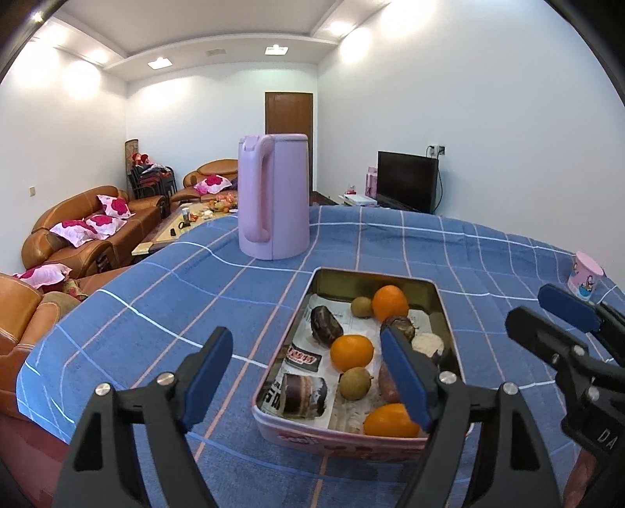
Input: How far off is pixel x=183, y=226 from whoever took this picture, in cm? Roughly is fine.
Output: 158 centimeters.
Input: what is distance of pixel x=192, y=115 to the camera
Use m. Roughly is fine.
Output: 3.14 meters.
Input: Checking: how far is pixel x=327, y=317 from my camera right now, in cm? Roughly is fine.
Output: 23 centimeters.
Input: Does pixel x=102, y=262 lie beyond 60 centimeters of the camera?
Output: Yep.
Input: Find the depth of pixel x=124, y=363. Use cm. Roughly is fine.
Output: 18 centimeters.
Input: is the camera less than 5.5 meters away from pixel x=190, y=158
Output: Yep.
